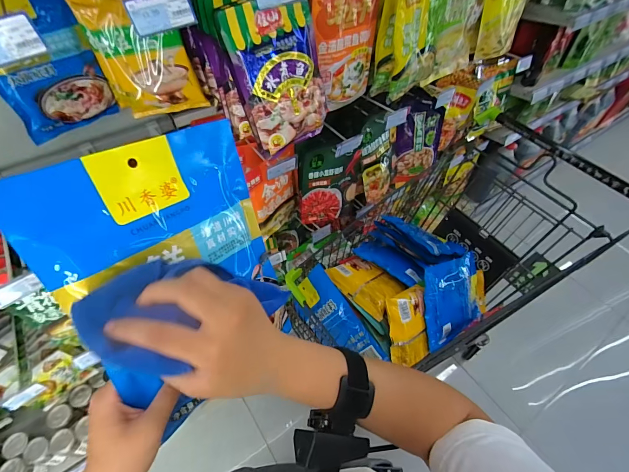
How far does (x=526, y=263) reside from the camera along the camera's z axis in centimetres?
87.5

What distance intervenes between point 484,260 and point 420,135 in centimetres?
46.0

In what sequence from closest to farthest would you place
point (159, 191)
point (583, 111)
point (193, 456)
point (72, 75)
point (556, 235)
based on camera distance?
point (159, 191)
point (72, 75)
point (556, 235)
point (193, 456)
point (583, 111)

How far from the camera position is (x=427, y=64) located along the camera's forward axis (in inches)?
35.14

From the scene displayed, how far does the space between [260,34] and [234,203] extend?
1.267 ft

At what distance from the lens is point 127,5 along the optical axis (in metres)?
0.40

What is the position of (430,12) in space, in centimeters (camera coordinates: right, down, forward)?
(27.7, -53.3, 77.3)

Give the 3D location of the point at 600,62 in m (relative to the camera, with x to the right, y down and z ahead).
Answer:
(1.220, -0.741, 1.381)

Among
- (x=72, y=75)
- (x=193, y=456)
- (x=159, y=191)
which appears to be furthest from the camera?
(x=193, y=456)

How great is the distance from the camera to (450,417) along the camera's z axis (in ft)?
1.01

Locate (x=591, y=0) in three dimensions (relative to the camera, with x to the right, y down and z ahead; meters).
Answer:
(0.892, -0.760, 1.045)

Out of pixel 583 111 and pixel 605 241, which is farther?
pixel 583 111

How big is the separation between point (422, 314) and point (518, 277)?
389 millimetres

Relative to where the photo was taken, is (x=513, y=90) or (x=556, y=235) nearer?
(x=556, y=235)

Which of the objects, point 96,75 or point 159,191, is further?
point 96,75

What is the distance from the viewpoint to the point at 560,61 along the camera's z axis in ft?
4.21

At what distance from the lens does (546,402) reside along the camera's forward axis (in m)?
1.39

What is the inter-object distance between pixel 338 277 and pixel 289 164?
29.5 cm

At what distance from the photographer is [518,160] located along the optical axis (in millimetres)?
1609

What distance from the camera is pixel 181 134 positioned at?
0.956ft

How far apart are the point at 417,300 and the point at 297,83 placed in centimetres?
50.3

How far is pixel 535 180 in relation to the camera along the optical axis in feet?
2.73

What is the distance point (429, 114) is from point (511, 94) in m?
0.46
